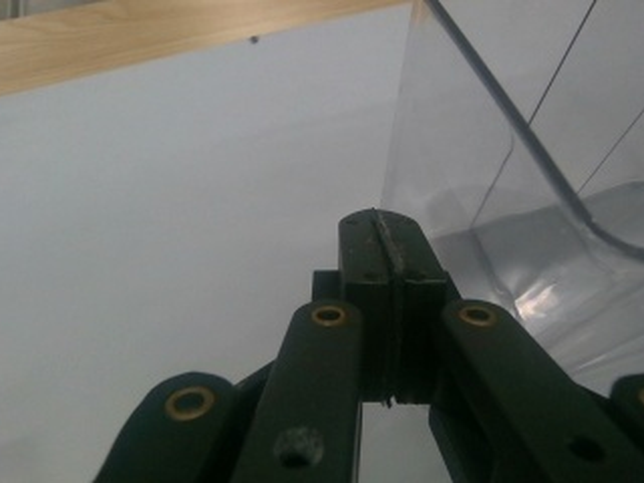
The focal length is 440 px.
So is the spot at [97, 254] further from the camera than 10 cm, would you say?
Yep.
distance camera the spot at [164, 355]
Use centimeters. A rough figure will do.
14 cm.
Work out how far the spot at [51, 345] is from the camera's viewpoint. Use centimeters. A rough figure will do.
15 cm.
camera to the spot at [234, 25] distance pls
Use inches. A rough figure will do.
11 in.
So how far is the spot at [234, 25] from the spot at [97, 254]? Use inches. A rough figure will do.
7 in.
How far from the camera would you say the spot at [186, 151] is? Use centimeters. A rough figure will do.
19 cm.
